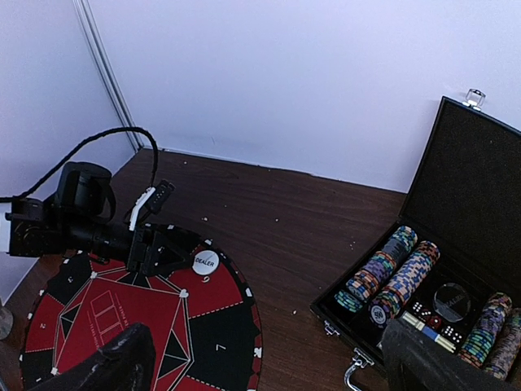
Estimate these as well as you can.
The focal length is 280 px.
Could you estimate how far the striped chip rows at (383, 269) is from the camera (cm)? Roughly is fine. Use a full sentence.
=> In camera coordinates, the striped chip rows at (383, 269) have a depth of 35 centimetres.
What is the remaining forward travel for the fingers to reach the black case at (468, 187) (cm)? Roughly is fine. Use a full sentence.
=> To be level with the black case at (468, 187), the gripper must still advance 23 centimetres.
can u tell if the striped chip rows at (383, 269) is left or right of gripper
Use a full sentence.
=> Relative to my fingers, the striped chip rows at (383, 269) are on my right.
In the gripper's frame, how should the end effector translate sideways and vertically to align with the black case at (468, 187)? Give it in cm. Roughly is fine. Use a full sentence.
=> To line the gripper up with the black case at (468, 187) in its own frame, it should move 29 centimetres right and 3 centimetres down.
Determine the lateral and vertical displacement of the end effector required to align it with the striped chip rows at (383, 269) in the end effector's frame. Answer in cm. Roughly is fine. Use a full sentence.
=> The sideways and vertical offset from the gripper's axis to the striped chip rows at (383, 269) is 16 centimetres right and 15 centimetres down.
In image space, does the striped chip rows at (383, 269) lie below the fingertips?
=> No.
